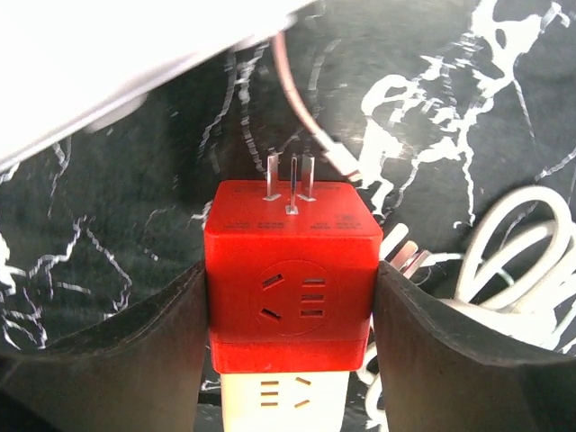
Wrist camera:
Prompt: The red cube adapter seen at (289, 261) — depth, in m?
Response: Around 0.129 meters.

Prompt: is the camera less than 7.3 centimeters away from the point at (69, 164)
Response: No

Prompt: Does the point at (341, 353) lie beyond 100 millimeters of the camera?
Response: Yes

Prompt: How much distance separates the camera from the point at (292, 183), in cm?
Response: 15.7 centimeters.

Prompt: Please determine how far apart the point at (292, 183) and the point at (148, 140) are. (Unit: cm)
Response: About 6.5 centimeters apart.

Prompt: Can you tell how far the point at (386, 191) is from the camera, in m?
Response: I'd say 0.186 meters.

